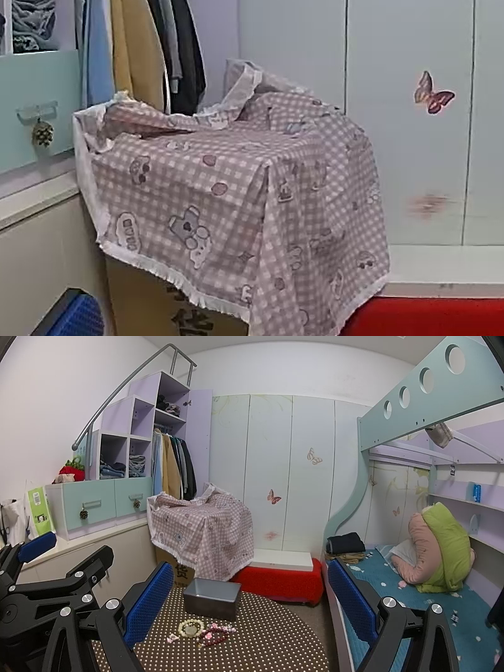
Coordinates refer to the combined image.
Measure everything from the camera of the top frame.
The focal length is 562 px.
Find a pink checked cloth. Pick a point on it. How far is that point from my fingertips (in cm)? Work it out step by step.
Where the fingertips would meet: at (330, 283), depth ≈ 13.1 cm
Pink checked cloth: at (238, 199), depth ≈ 106.8 cm
Forward = object depth - fingertip depth = 106.8 - 13.1 = 93.7 cm
Right of the fingertips ≈ -17.9 cm
Down from the fingertips ≈ 8.6 cm
Total distance = sqrt(forward^2 + right^2 + down^2) = sqrt(93.7^2 + (-17.9)^2 + 8.6^2) = 95.8 cm
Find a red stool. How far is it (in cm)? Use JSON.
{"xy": [445, 328], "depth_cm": 148.6}
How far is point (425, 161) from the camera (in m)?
1.79
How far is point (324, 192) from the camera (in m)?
1.40
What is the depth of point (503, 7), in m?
1.67
